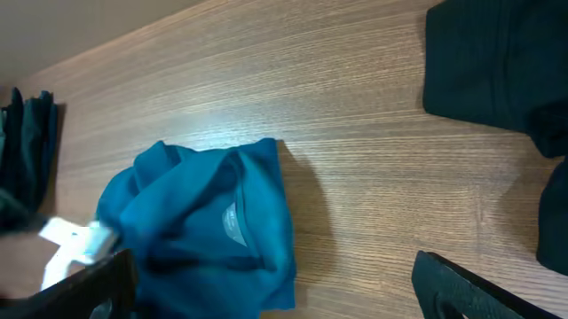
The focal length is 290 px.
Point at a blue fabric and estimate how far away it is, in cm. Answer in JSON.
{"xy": [211, 278], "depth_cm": 28.6}
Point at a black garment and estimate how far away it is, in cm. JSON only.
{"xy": [30, 125], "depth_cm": 55.5}
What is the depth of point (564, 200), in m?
0.187
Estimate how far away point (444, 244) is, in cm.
24.3
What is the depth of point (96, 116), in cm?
52.5
